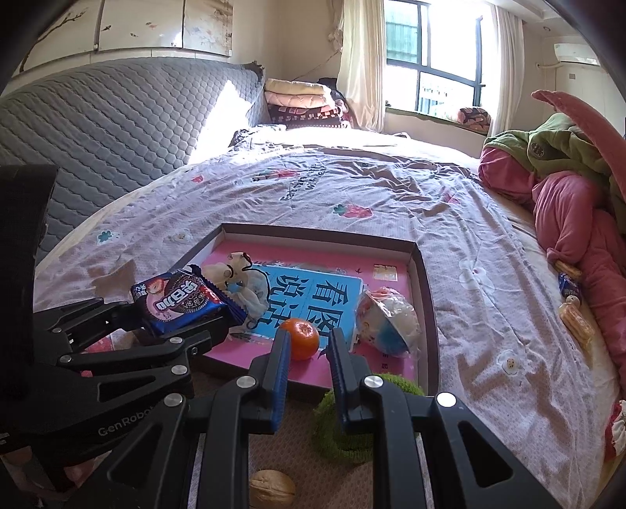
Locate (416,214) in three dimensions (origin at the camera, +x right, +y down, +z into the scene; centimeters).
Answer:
(21.5, -12.1, 44.5)

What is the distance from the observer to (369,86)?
1859mm

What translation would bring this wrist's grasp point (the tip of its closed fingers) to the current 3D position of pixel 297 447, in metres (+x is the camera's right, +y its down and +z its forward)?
(-0.011, 0.092, 0.015)

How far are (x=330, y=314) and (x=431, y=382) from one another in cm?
12.4

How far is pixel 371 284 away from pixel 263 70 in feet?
6.40

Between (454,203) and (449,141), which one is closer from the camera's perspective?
(454,203)

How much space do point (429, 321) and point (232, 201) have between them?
0.44 meters

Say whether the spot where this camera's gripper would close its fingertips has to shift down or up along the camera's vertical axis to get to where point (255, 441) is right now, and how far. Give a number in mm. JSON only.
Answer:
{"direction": "down", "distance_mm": 90}

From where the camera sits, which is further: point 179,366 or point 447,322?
point 447,322

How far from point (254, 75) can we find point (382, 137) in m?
1.05

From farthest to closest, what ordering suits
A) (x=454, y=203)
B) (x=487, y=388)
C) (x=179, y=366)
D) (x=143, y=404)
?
1. (x=454, y=203)
2. (x=487, y=388)
3. (x=179, y=366)
4. (x=143, y=404)

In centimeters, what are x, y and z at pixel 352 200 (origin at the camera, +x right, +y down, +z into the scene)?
(8.7, -15.3, 48.1)

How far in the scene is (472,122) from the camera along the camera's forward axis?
185.8cm

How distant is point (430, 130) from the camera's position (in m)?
2.11

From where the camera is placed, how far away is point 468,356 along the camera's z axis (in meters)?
0.20

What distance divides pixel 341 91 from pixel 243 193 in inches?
90.82

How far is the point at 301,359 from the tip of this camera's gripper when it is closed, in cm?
7.5

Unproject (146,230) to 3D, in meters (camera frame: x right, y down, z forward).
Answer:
(-0.327, -0.086, 0.394)

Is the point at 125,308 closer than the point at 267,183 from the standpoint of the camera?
Yes

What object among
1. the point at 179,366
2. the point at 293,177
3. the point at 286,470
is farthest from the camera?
the point at 293,177

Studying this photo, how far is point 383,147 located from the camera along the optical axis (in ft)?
3.36

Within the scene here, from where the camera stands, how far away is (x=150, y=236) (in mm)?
369

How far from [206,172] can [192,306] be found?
65.8 cm

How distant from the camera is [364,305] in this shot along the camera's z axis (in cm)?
20.0

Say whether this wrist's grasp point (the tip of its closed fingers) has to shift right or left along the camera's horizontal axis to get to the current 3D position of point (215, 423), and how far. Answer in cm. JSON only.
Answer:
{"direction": "left", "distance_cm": 2.9}

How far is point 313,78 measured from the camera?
197.0 cm

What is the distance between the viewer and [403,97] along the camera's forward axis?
2394 mm
